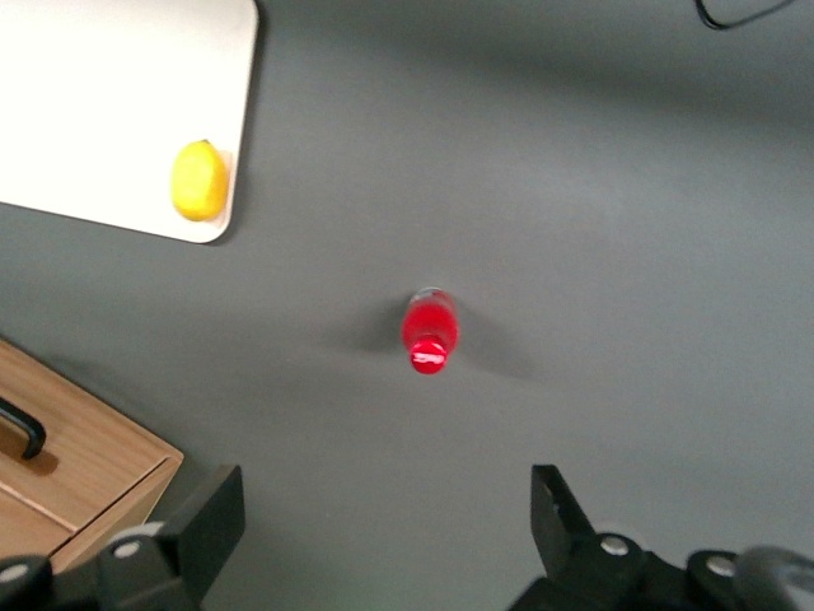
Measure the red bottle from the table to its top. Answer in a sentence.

As it sits, the red bottle is 18.6 centimeters tall.

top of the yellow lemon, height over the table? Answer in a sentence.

Measured up from the table, the highest point of the yellow lemon is at 4.6 centimeters.

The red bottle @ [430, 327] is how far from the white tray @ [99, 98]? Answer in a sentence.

The direct distance between the white tray @ [99, 98] and the red bottle @ [430, 327] works out to 44.3 centimeters.

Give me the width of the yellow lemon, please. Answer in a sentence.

The yellow lemon is roughly 5.4 centimeters across.

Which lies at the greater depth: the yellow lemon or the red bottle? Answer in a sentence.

When the yellow lemon and the red bottle are compared by camera distance, the farther is the yellow lemon.

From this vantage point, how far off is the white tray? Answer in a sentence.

From the lens, the white tray is about 52.3 centimeters away.

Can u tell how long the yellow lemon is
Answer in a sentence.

The longest measurement of the yellow lemon is around 8.1 centimeters.

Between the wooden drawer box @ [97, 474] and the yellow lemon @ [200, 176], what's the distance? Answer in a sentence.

Taking depth into account, the wooden drawer box @ [97, 474] and the yellow lemon @ [200, 176] are 31.8 centimeters apart.

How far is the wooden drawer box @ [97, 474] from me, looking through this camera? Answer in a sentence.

The depth of the wooden drawer box @ [97, 474] is 49.0 centimeters.

